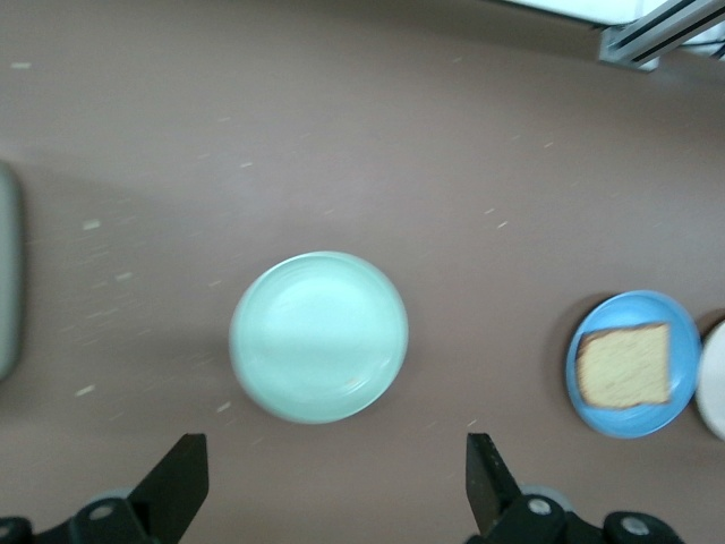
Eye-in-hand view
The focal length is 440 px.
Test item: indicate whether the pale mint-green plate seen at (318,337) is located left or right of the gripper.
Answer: left
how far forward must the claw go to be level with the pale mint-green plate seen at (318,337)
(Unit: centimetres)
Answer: 36 cm
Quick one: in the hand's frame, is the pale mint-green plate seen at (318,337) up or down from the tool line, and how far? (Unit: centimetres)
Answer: 4 cm down
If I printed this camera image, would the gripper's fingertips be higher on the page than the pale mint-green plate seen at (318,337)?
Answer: no
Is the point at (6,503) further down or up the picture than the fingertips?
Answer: down
